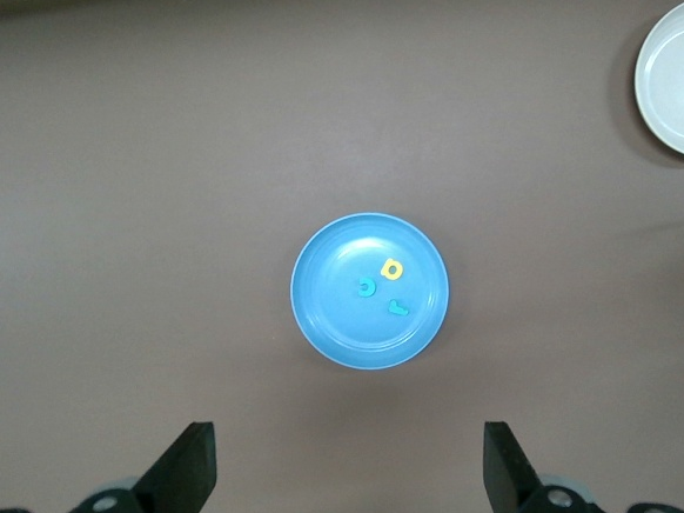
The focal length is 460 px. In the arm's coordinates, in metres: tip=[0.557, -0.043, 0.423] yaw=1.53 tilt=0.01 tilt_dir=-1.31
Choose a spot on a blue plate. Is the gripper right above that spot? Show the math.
Blue plate: pixel (369, 286)
Going straight down, the gripper lands at: (376, 277)
Offset right in the picture ≈ -0.009 m
Offset up in the picture ≈ -0.011 m
Picture right, in the arm's axes = (cos(yaw), sin(yaw)) = (cos(1.53), sin(1.53)) = (0.041, 0.999)
Picture up, in the arm's axes = (-sin(yaw), cos(yaw)) = (-0.999, 0.041)
Move = offset right * picture right + offset up * picture up = -0.009 * (0.041, 0.999) + (-0.011) * (-0.999, 0.041) = (0.011, -0.009) m
Goal = tip + move = (0.557, -0.043) + (0.011, -0.009) = (0.568, -0.052) m
Distance to move = sqrt(0.011^2 + (-0.009)^2) = 0.014 m
Lined up (within 0.02 m)? 0.014 < 0.02, so yes
